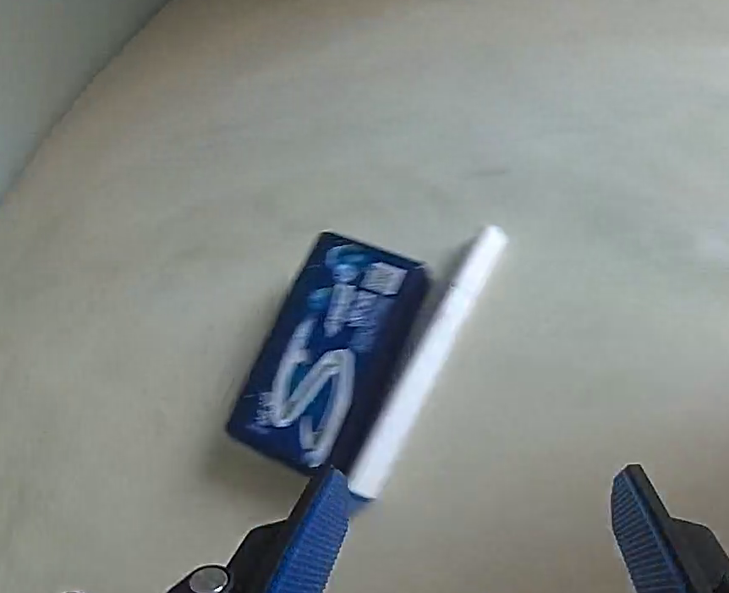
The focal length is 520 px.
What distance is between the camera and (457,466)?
0.21m

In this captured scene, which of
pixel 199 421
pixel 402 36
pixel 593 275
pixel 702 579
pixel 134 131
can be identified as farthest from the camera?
pixel 134 131

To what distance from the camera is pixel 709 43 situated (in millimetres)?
286

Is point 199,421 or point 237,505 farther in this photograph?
point 199,421

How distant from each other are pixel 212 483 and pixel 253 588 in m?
0.21

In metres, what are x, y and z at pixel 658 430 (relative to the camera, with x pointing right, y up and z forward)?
(0.115, -0.052, 0.177)

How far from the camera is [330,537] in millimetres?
102

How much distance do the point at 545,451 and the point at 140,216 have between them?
1.162 ft

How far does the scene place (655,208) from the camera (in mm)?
233

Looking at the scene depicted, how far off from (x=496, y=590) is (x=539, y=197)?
201 millimetres

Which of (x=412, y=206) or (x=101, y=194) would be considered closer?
(x=412, y=206)

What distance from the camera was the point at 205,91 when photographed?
440 millimetres

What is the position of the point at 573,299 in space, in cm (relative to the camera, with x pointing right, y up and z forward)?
(9.6, 0.0, 22.7)

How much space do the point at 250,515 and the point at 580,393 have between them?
0.17 meters

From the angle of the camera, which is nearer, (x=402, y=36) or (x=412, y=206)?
(x=412, y=206)

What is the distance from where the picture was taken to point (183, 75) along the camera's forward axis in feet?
1.52

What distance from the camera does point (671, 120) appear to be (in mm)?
260

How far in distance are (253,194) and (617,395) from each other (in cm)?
27.9

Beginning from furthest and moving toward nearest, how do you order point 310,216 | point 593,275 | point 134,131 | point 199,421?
point 134,131
point 310,216
point 199,421
point 593,275

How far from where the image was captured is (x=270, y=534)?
3.63 inches

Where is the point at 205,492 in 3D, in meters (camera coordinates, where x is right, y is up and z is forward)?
(-0.092, -0.103, 0.264)

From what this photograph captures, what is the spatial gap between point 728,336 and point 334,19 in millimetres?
417

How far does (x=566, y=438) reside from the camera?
0.637ft
